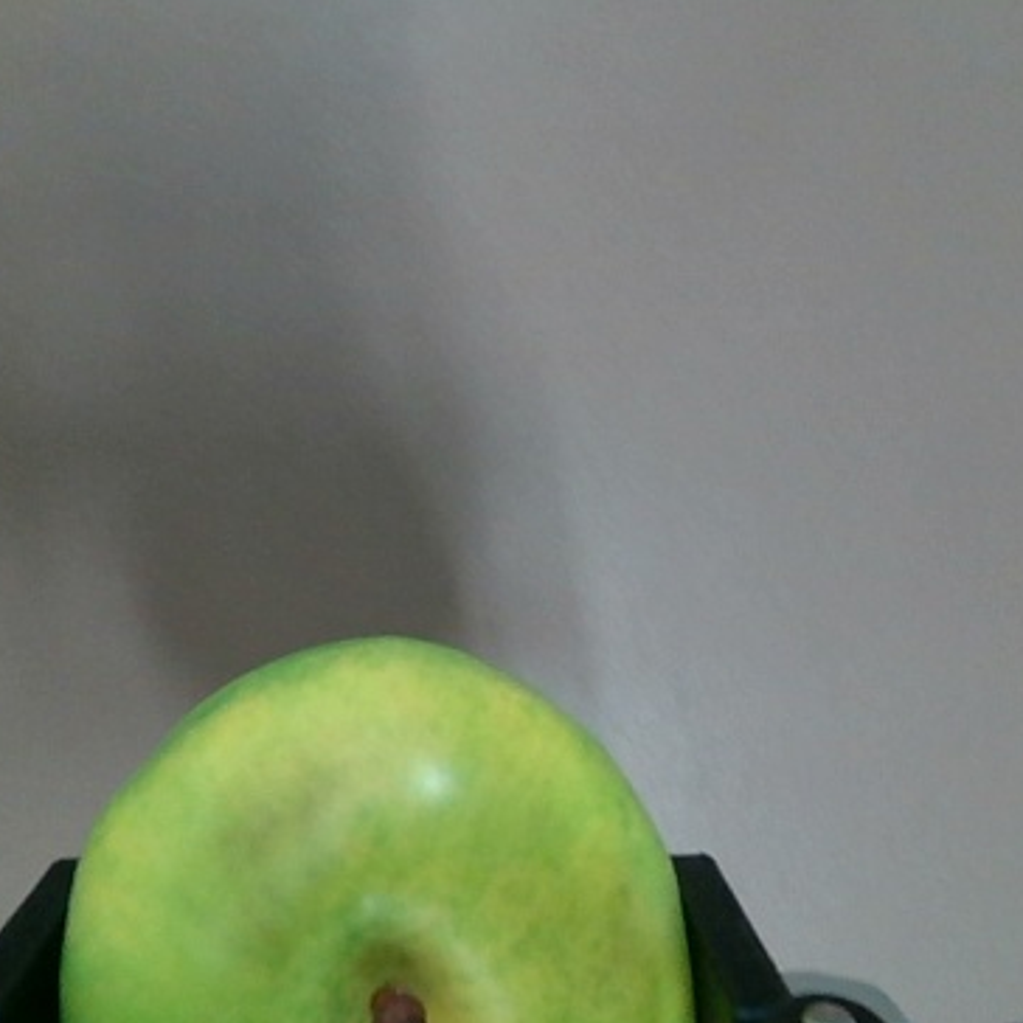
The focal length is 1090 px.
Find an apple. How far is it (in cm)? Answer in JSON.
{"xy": [375, 926], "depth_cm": 10.9}
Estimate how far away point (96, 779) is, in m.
0.249
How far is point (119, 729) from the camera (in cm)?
25.0
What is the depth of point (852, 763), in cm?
26.0
